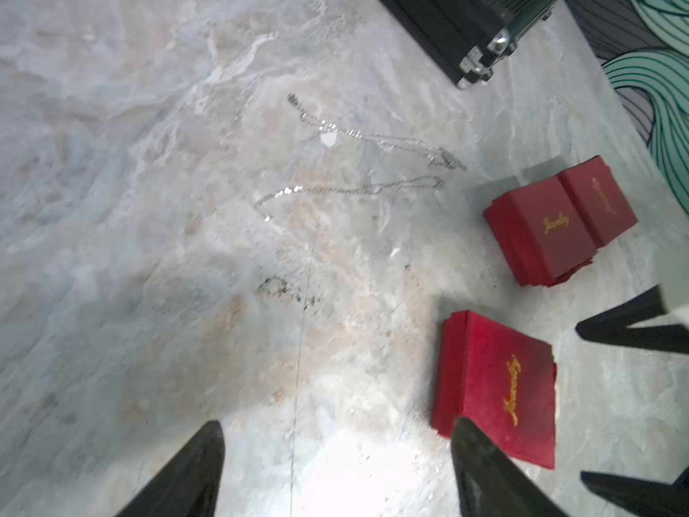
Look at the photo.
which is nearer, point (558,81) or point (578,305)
point (578,305)
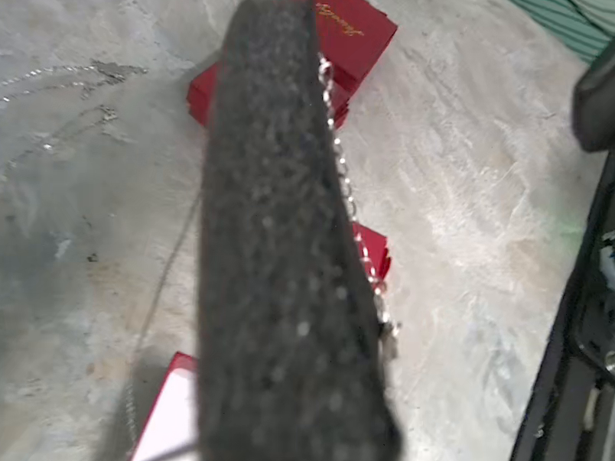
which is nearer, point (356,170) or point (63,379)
point (63,379)
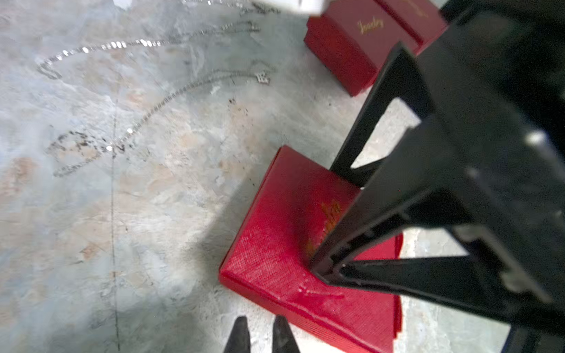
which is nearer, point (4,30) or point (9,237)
point (9,237)
